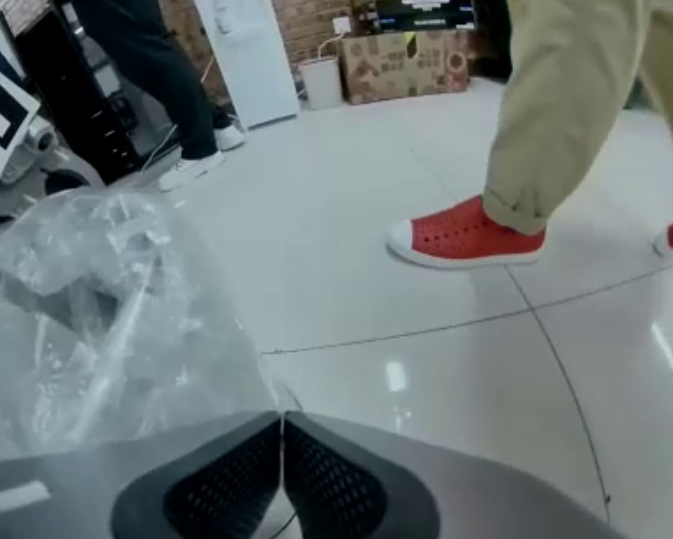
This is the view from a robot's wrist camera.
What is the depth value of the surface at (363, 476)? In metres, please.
The camera is 0.065 metres from the surface at (363, 476).

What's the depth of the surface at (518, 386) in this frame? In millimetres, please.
Estimated at 305 millimetres.

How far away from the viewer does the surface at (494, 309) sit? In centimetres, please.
Roughly 38.9 centimetres.

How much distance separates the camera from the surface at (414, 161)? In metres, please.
The surface at (414, 161) sits about 0.726 metres away.

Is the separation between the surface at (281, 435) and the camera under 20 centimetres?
yes

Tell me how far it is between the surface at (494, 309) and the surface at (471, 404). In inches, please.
roughly 6.1 inches

